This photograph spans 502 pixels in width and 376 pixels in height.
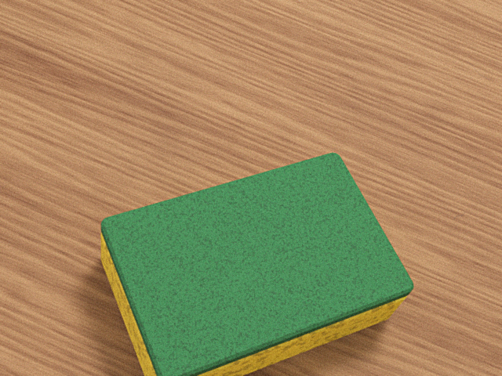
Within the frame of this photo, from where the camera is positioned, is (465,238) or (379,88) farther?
(379,88)

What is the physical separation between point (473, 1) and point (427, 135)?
0.104m

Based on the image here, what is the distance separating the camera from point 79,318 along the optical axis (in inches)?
11.09

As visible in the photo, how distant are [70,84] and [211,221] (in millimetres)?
106

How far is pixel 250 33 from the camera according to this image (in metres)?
0.373

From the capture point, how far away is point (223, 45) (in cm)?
36.6

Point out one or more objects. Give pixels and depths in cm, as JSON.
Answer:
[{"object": "sponge", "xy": [251, 270], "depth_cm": 27.1}]

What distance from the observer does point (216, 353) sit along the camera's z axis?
0.828 ft

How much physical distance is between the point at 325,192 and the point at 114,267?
85 mm

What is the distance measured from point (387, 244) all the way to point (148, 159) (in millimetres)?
108

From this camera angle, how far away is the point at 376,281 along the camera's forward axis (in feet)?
0.910

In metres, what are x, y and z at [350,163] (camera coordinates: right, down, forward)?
(0.045, -0.011, 0.341)

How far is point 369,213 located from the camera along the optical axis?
0.293 meters

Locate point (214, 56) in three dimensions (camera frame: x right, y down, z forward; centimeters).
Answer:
(-1.7, -6.3, 36.1)

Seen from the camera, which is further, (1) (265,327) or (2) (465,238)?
(2) (465,238)

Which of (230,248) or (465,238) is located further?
(465,238)

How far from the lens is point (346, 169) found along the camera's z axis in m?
0.302

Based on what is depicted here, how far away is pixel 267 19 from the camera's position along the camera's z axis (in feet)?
1.247
